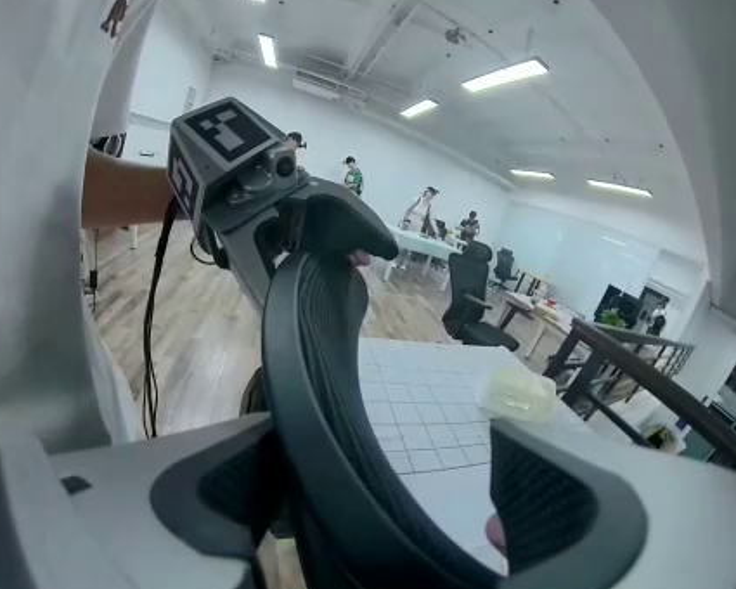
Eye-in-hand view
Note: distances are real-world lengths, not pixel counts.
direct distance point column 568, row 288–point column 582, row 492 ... 6.2 m
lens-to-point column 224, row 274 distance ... 2.6 m
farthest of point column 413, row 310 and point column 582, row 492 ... Point column 413, row 310
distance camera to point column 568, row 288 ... 4.6 m
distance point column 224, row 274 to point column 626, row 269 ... 6.4 m
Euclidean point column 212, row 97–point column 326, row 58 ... 2.5 m
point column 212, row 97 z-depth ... 4.3 m
